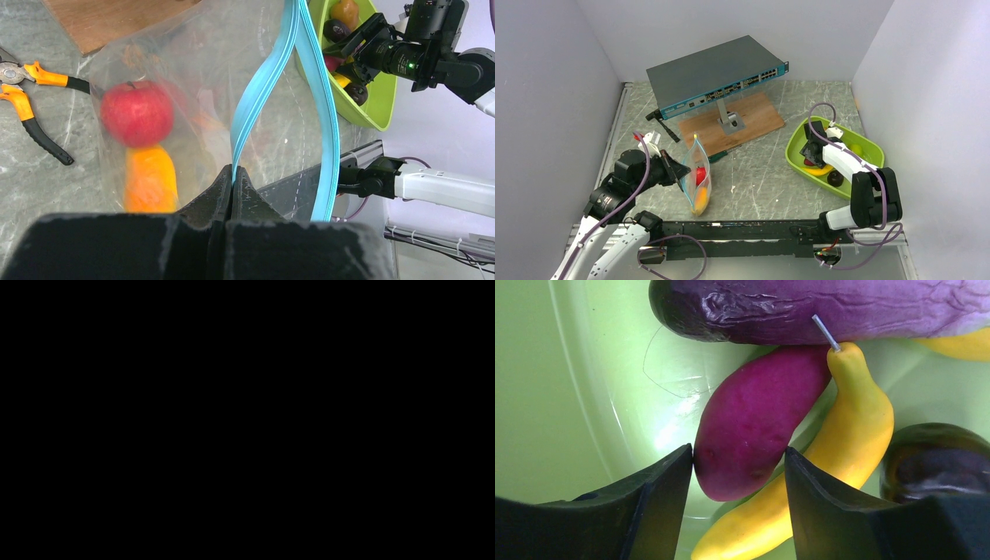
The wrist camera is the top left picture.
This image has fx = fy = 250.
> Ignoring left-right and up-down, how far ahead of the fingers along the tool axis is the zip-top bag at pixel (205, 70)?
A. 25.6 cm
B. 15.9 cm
A
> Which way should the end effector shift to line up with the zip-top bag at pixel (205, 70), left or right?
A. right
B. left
B
